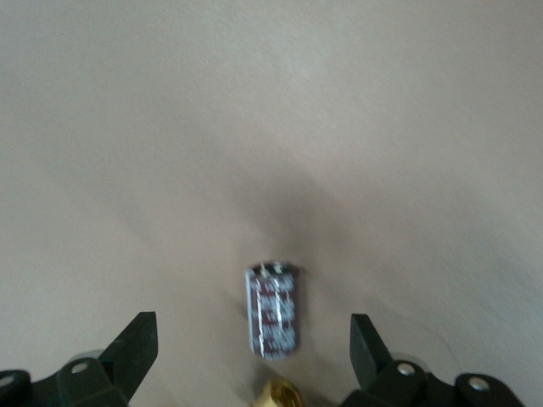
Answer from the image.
The physical length of the electrolytic capacitor at (270, 280) comes to roughly 5.3 cm.
Side to side, the width of the electrolytic capacitor at (270, 280) is about 2.8 cm.
